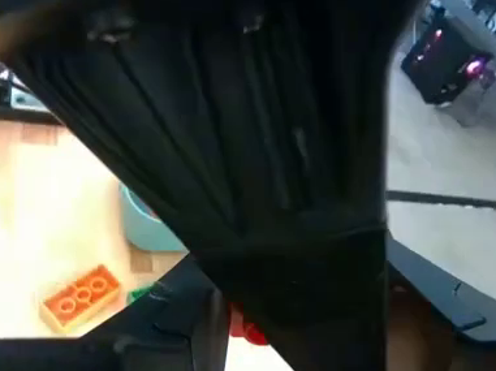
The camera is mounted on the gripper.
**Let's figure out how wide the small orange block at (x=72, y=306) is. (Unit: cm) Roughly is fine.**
approximately 4 centimetres

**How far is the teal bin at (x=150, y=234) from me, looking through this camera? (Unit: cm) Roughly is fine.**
approximately 42 centimetres

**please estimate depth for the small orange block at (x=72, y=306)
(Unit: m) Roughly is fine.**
approximately 0.37 metres

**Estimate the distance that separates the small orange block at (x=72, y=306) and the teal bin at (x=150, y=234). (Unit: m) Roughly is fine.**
approximately 0.10 metres

